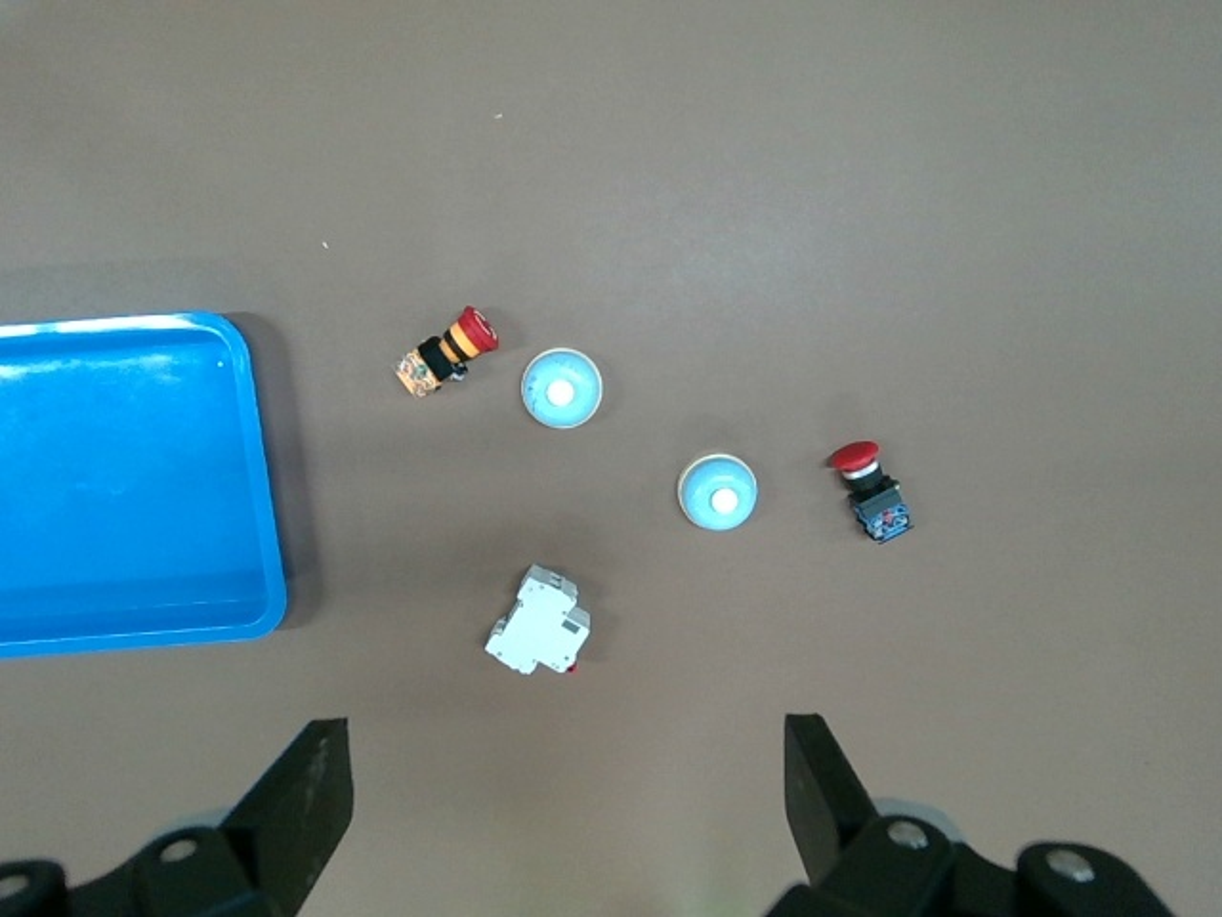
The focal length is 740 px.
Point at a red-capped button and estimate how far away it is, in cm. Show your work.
Location: (854, 457)
Edges: (832, 466), (878, 447)
Size in the image = √((878 - 832)² + (466 - 447)²) = 50 px
Physical size ≈ 3.8 cm
Distance = focal length × physical size / size in the image = 740 × 3.8 / 50 = 56.2 cm
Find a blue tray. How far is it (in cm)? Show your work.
Location: (138, 524)
Edges: (121, 317), (145, 647)
Size in the image = √((145 - 121)² + (647 - 317)²) = 331 px
Physical size ≈ 26.3 cm
Distance = focal length × physical size / size in the image = 740 × 26.3 / 331 = 58.8 cm
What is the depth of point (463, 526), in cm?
61.8
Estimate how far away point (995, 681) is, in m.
0.649
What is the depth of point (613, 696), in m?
0.647
